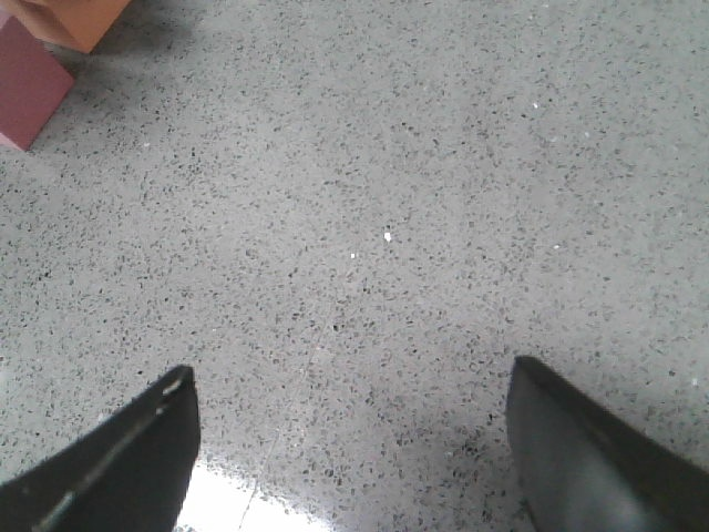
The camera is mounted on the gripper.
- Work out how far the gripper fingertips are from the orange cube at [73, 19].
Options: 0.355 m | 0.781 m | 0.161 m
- 0.355 m
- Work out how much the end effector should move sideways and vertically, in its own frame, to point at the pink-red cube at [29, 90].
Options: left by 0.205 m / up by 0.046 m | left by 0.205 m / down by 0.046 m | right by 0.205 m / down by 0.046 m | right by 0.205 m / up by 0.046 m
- left by 0.205 m / up by 0.046 m
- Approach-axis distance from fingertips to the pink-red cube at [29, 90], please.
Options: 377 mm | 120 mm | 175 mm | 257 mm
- 257 mm
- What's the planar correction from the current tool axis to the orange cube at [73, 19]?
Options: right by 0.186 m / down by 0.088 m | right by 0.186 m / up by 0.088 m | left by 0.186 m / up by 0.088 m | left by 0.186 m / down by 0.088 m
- left by 0.186 m / up by 0.088 m
